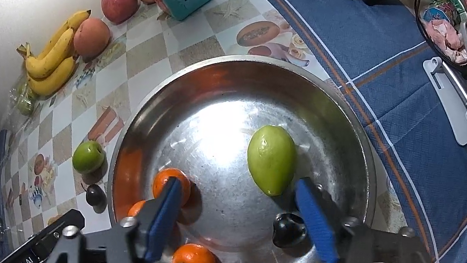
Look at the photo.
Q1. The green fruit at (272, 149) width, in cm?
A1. 4

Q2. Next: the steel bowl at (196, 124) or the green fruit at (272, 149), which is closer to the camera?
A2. green fruit

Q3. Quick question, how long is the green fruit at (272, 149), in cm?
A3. 5

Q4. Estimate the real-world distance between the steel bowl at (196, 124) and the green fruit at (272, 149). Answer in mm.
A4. 92

